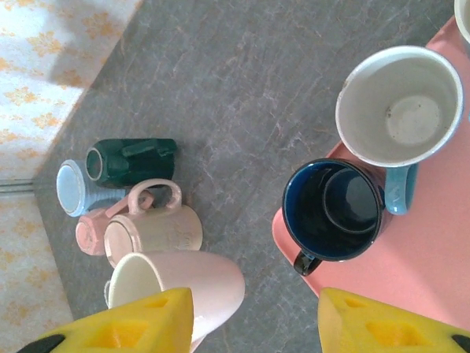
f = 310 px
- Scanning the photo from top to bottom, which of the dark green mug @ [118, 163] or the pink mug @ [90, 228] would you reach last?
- The pink mug
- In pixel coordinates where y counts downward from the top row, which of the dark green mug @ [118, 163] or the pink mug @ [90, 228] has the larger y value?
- The pink mug
